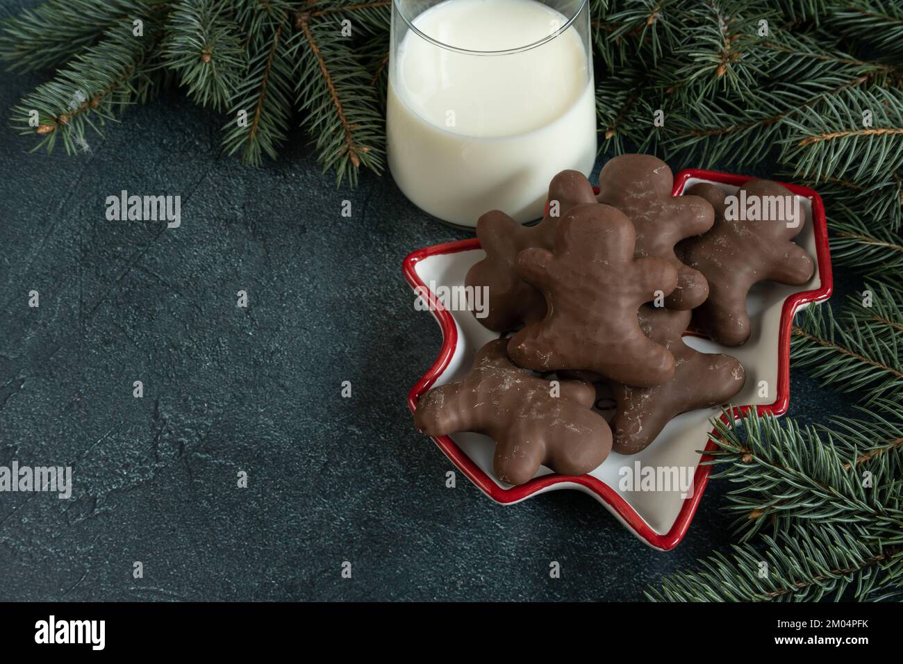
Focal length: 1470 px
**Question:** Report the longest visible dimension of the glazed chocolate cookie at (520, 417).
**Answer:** 0.072 metres.

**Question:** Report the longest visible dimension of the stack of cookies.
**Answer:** 0.170 metres.

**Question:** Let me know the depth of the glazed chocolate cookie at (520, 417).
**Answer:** 0.564 metres.

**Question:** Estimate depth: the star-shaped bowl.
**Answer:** 0.591 metres.

